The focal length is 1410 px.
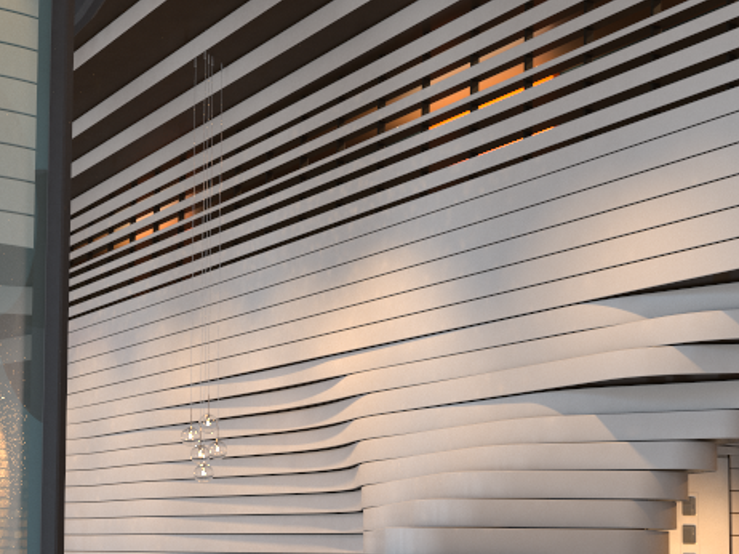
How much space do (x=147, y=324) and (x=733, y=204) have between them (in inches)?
305

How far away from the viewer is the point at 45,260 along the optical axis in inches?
77.0

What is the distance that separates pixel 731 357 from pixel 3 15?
23.1 feet

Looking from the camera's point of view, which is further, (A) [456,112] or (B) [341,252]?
(B) [341,252]

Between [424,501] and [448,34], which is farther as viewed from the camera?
[448,34]

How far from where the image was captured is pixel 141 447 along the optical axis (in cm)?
1432

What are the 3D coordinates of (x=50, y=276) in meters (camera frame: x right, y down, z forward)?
(-0.44, 0.00, 1.95)

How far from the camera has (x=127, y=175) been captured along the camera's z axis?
15.4 metres

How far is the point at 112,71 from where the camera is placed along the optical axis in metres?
13.5

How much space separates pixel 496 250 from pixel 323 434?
2.87 meters

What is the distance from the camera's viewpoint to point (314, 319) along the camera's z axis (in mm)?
11767

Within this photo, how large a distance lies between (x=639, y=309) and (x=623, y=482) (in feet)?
3.49

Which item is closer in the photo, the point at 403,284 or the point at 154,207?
the point at 403,284

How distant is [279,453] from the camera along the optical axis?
1279cm

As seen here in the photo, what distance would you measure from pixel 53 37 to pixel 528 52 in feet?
26.7

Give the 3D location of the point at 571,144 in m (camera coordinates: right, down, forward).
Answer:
(1.30, -0.84, 9.37)

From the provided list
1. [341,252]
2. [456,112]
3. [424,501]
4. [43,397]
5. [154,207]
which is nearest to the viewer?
[43,397]

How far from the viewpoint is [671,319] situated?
8476mm

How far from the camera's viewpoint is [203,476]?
11.8 metres

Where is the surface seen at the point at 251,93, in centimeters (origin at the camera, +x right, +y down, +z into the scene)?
(-107, -164, 1303)

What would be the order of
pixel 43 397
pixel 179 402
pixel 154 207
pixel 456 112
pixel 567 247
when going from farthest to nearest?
pixel 154 207 > pixel 179 402 > pixel 456 112 > pixel 567 247 > pixel 43 397

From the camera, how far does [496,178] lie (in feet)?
32.7

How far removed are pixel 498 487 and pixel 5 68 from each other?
7115mm
